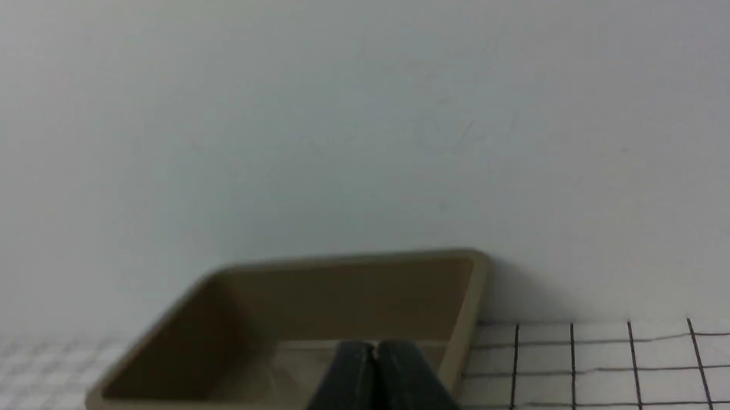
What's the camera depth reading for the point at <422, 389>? 95 millimeters
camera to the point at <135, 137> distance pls 683 millimeters
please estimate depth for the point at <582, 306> 644 millimeters
